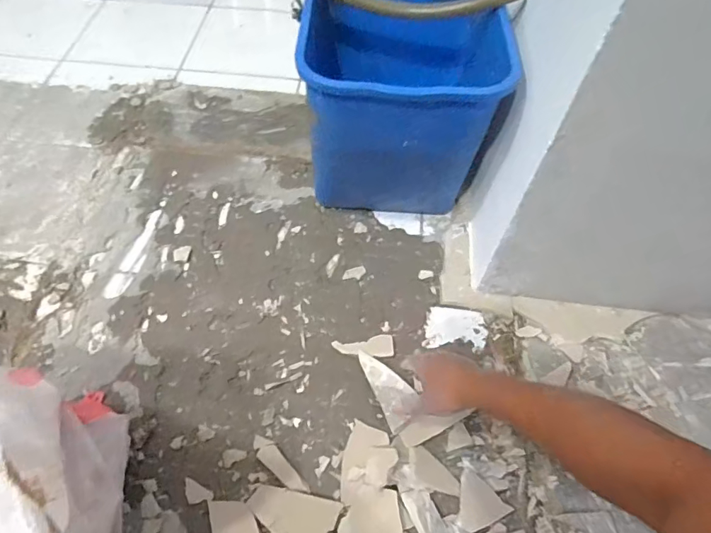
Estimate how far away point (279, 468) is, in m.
0.653
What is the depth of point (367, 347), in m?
0.753
